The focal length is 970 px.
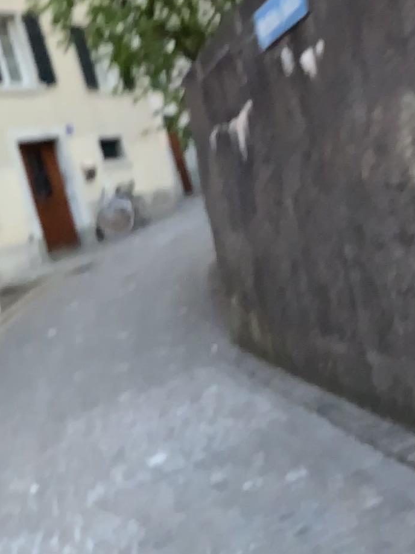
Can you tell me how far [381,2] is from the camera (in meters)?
3.75

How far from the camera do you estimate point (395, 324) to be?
4.33 meters

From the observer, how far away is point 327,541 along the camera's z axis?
360 centimetres

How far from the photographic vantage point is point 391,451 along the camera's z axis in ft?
14.0

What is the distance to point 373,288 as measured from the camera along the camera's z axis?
449cm
